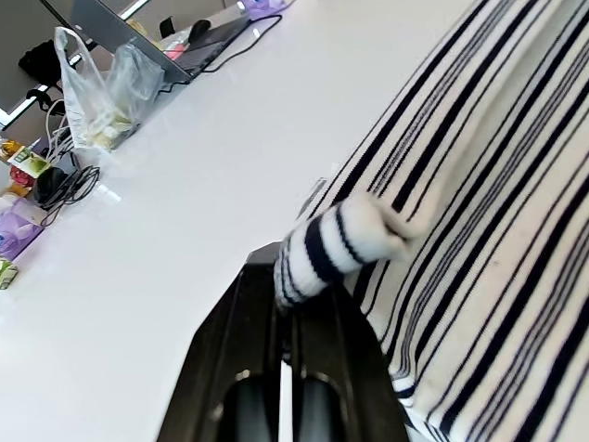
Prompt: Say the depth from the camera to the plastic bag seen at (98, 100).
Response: around 589 mm

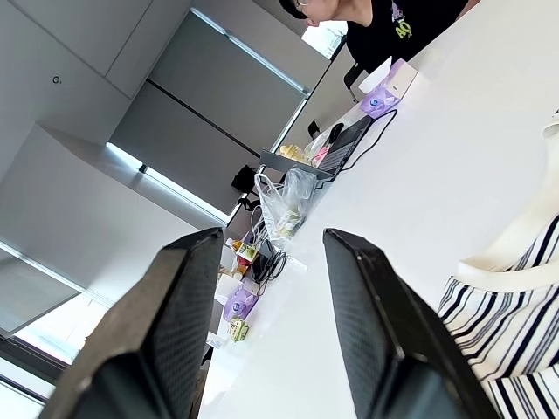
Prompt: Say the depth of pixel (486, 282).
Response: around 201 mm

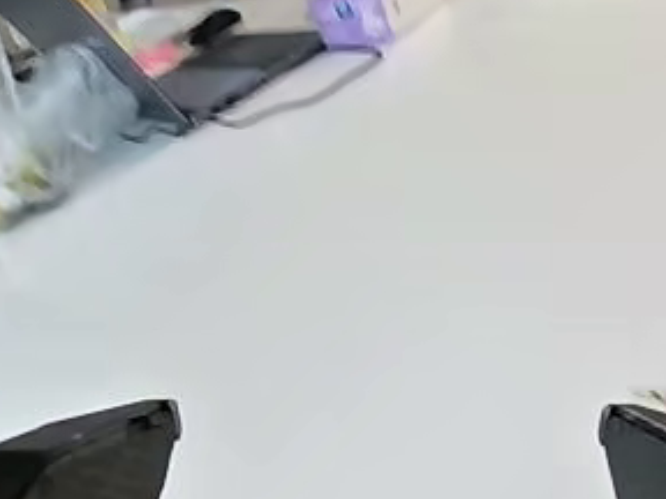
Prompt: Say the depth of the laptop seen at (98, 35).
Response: around 833 mm

